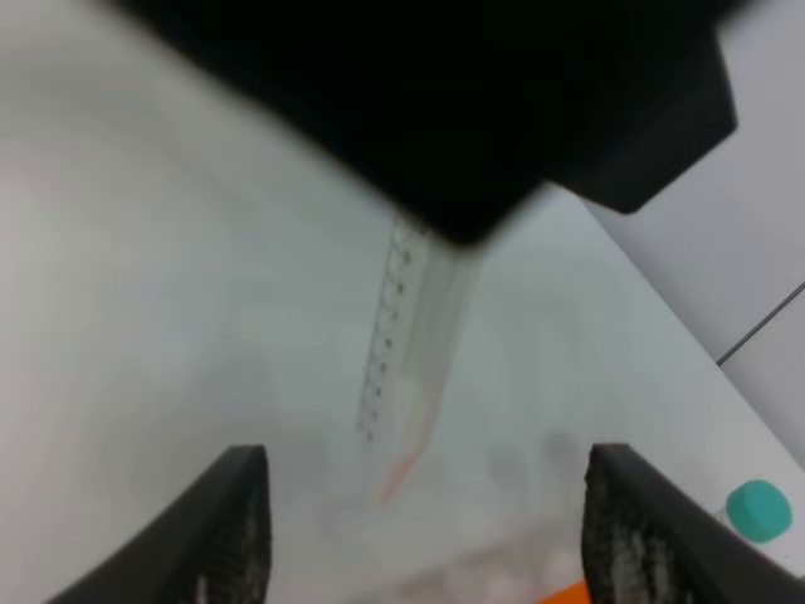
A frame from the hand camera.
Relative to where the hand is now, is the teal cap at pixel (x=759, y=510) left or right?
right
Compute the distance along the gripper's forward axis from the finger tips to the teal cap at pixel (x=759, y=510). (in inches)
4.7
